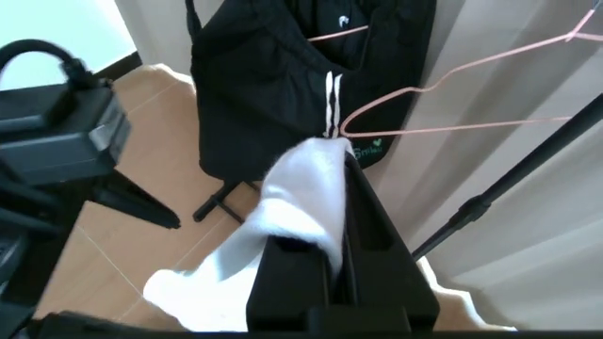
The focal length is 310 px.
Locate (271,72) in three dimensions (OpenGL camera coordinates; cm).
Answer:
(-4.4, 15.6, -48.6)

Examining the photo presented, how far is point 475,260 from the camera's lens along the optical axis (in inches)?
39.99

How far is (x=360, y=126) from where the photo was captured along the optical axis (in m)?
0.69

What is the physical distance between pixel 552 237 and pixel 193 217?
1250 mm

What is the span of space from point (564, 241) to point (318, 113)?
0.70 meters

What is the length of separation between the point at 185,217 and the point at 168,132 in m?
0.50

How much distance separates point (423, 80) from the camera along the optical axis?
2.273ft

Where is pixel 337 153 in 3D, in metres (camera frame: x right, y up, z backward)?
(0.015, 0.007, -0.118)

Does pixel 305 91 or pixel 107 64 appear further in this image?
pixel 107 64

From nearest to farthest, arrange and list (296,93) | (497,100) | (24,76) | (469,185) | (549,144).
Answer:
1. (549,144)
2. (296,93)
3. (497,100)
4. (469,185)
5. (24,76)

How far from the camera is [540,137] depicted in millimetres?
599

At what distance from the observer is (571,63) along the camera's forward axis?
0.50 metres

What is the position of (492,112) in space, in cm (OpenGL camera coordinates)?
(42.0, 12.7, -66.4)

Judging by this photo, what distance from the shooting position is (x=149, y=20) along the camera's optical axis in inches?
57.26

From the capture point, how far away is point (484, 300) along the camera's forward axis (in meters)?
1.17

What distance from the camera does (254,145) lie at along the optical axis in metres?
0.67

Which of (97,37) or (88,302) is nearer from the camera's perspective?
(88,302)

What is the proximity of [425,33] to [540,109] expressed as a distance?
259 mm

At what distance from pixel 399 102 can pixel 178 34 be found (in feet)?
3.73

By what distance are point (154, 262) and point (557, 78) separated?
138.6 cm

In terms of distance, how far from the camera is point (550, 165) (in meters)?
0.68

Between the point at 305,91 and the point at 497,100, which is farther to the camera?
the point at 497,100

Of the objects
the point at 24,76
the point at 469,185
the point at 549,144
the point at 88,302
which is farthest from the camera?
the point at 24,76
